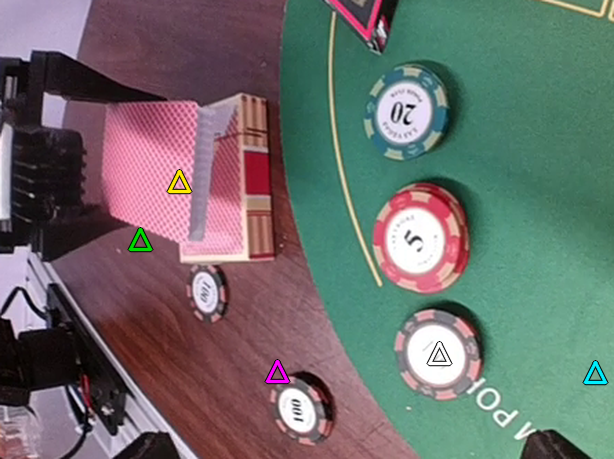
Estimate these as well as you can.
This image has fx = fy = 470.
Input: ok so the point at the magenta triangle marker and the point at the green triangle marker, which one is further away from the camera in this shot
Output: The point at the green triangle marker
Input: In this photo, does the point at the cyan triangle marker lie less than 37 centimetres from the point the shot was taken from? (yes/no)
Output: Yes
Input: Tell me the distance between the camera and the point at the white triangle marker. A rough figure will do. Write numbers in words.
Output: Nineteen centimetres
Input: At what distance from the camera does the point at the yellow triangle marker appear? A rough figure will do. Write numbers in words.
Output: Twenty centimetres
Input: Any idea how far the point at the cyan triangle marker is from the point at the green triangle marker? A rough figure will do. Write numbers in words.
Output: Thirty-three centimetres
